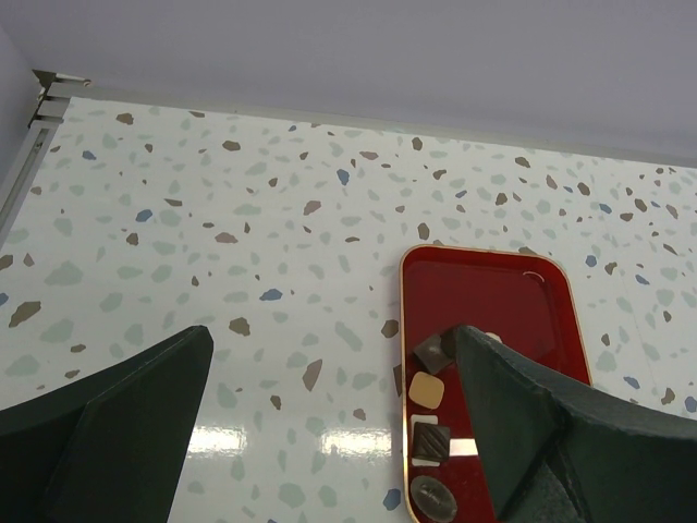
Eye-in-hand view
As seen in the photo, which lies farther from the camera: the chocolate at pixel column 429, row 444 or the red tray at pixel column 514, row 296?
red tray
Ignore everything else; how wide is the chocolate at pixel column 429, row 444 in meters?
0.027
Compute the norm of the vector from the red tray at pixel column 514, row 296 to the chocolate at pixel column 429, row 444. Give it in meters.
0.177
